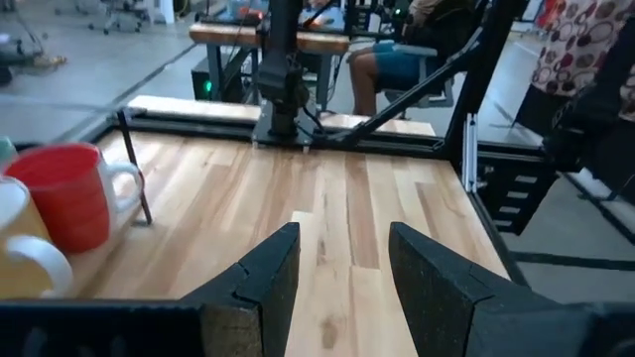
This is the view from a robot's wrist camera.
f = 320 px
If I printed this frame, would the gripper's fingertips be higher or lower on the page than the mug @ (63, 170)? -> The gripper's fingertips are lower in the frame.
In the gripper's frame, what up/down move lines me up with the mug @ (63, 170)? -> Move the gripper 57 mm down.
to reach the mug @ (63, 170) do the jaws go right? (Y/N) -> N
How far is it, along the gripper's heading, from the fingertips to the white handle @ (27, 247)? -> About 114 mm along the axis.
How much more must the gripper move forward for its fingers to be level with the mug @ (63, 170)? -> 249 mm along the approach axis.
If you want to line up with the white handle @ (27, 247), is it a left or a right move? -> The answer is left.
